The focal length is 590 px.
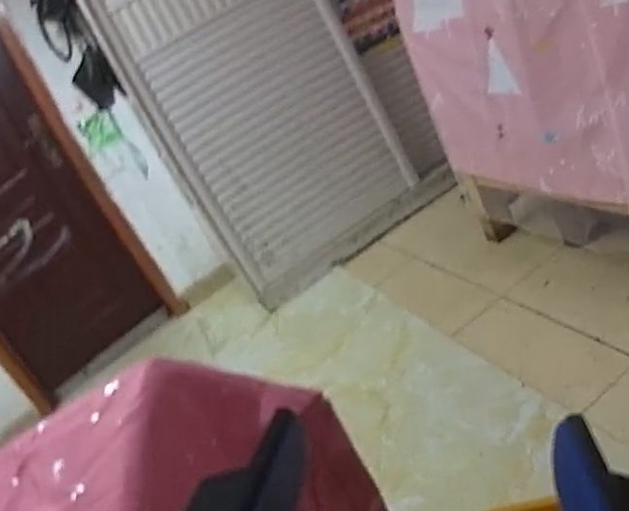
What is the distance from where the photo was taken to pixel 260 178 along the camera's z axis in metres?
2.131

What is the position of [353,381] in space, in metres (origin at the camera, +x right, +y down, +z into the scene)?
(0.104, 0.342, 1.594)

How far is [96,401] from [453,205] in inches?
77.53

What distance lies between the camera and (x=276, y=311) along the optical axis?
7.315 ft

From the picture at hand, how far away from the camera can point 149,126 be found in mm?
1971

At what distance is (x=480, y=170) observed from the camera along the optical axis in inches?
62.96

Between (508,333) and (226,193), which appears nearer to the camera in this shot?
(508,333)

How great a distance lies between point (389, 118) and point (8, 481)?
2.088 m

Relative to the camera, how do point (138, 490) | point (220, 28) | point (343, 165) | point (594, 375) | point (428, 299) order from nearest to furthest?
point (138, 490) < point (594, 375) < point (428, 299) < point (220, 28) < point (343, 165)

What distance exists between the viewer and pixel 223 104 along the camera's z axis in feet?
6.634

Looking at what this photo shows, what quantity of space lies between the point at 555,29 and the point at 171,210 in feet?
6.327

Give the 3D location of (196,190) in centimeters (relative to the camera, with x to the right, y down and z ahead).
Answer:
(-42.1, -22.8, 206.0)

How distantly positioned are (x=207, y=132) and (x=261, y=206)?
336 millimetres

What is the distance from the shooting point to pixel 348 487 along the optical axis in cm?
51.0

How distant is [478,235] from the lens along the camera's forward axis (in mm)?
1913

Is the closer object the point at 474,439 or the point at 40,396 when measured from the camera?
the point at 474,439

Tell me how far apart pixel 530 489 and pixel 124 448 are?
911 millimetres

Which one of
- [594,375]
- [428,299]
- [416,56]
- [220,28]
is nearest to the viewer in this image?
[594,375]

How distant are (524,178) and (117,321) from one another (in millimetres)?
2018

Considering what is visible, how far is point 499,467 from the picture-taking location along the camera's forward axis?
1079mm

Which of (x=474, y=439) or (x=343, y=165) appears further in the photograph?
(x=343, y=165)

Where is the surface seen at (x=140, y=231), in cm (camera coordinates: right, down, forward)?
(-80.3, -11.2, 264.0)

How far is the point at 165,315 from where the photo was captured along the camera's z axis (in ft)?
9.114
